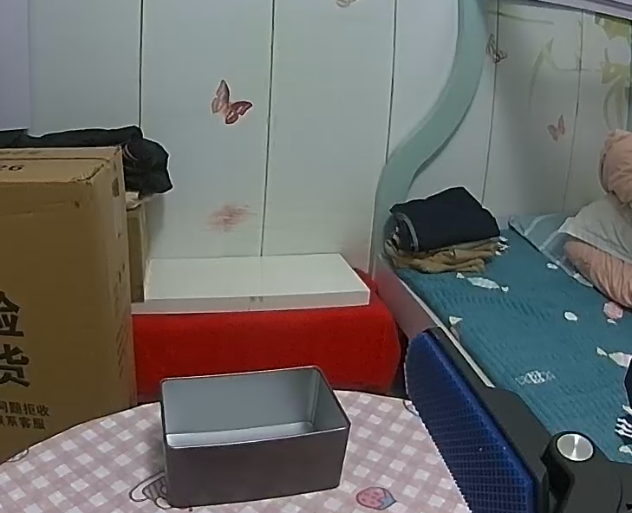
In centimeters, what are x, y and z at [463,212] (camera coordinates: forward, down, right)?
(165.4, -12.6, 47.0)

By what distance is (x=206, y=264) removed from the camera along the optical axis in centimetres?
168.6

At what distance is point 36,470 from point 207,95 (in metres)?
1.36

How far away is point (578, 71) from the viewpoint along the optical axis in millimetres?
1831

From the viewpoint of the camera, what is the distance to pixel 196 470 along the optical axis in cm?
38.1

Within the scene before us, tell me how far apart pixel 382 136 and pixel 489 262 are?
1.783 feet

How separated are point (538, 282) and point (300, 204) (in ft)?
2.69

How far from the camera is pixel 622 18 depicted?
180.6 cm

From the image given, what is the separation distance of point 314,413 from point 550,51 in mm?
1785

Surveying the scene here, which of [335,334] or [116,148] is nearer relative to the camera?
[116,148]

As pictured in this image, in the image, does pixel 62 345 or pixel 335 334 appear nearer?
pixel 62 345

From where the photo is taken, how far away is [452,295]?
148.1 cm

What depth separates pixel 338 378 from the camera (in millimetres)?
1603

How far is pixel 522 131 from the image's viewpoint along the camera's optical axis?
6.097ft

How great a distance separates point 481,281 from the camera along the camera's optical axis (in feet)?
5.14

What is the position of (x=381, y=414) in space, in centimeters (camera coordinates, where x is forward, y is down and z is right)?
(53.5, 16.2, 7.2)

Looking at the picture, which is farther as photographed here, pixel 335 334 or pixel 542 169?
pixel 542 169
